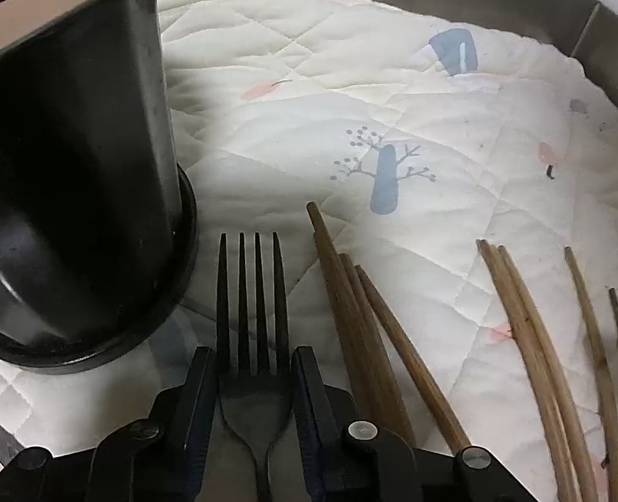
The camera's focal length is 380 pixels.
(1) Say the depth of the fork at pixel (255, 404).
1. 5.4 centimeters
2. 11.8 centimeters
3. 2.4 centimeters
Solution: 2
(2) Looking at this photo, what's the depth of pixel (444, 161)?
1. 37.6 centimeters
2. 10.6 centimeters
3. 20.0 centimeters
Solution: 3
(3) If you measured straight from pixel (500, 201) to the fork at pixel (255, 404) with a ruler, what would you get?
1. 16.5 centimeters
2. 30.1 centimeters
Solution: 1
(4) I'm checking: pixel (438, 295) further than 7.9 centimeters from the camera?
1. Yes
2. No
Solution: 1
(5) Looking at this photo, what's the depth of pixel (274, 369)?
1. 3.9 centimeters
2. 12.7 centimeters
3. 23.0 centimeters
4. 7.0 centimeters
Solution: 2
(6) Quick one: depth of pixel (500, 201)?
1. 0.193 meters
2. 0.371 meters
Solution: 1
